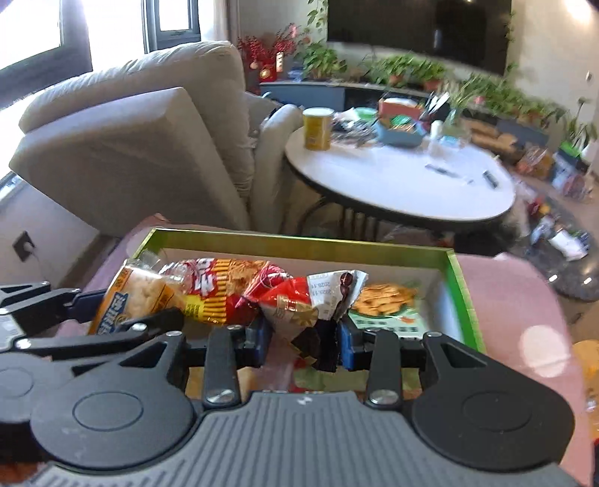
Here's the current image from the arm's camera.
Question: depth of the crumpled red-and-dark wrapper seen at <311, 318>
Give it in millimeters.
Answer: roughly 125 millimeters

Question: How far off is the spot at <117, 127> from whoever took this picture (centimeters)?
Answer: roughly 30.3 centimeters

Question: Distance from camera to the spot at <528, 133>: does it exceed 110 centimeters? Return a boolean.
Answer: true

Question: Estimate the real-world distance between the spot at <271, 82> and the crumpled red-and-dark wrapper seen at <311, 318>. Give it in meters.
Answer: roughly 2.221 meters

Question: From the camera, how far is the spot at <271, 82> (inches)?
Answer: roughly 74.4 inches

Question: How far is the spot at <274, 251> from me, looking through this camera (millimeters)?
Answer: roughly 233 millimeters

